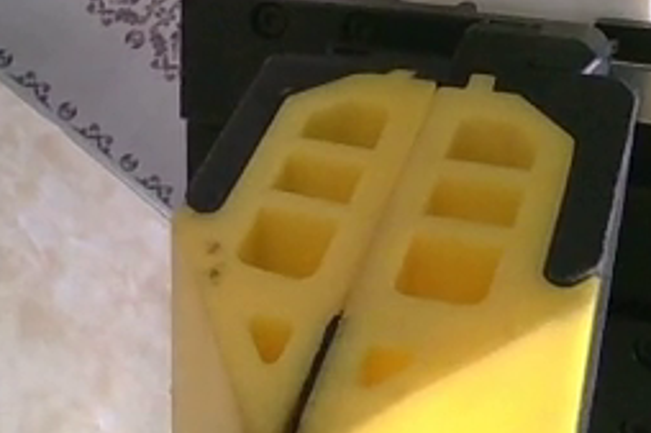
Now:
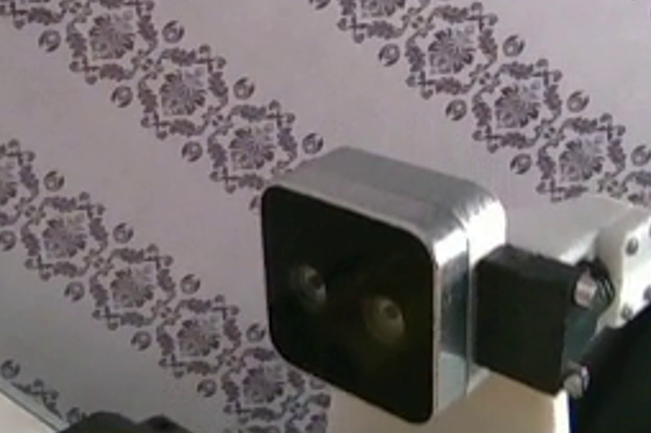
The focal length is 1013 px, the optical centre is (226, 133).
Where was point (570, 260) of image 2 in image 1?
moved
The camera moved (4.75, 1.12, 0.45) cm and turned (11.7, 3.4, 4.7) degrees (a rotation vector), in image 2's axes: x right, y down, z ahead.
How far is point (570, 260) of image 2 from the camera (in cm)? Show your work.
In image 1: it moved, so can't triangulate
Depth by eye ≈ 17.4 cm
